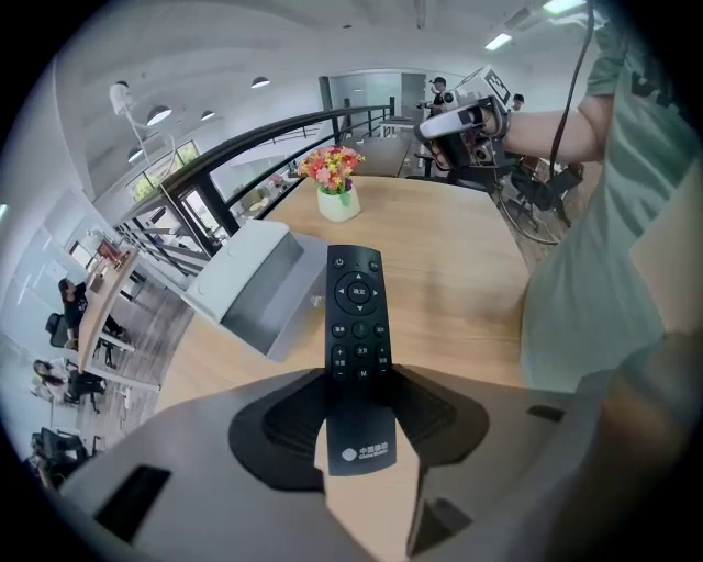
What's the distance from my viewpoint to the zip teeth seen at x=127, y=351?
I can't spot any zip teeth.
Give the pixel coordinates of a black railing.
x=254, y=144
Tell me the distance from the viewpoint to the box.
30.3 cm
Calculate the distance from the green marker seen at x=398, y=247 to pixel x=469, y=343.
This photo doesn't show any green marker.
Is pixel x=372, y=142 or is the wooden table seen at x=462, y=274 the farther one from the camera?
pixel x=372, y=142
